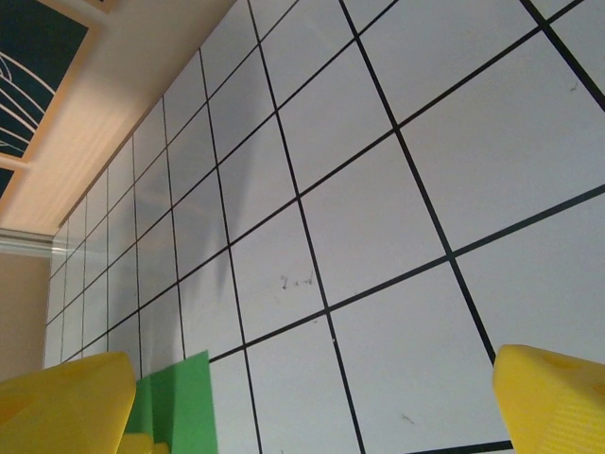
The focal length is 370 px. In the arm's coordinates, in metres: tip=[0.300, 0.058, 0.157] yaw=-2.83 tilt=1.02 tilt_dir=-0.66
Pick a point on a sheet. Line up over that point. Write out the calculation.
Sheet: pixel (180, 407)
Where the gripper would land: (498, 357)
Error right in the image: about -0.316 m
Error up in the image: about -0.048 m
Image right, in the arm's axes = (cos(yaw), sin(yaw)) = (cos(-2.83), sin(-2.83)) = (-0.952, -0.307)
Image up, in the arm's axes = (-sin(yaw), cos(yaw)) = (0.307, -0.952)
Move = error right * image right + error up * image up = -0.316 * (-0.952, -0.307) + (-0.048) * (0.307, -0.952) = (0.286, 0.143) m
Goal = tip + move = (0.300, 0.058) + (0.286, 0.143) = (0.586, 0.201) m
Length of the move = sqrt(0.286^2 + 0.143^2) = 0.320 m
Lined up to begin with (within 0.02 m)? 0.320 >= 0.02, so no
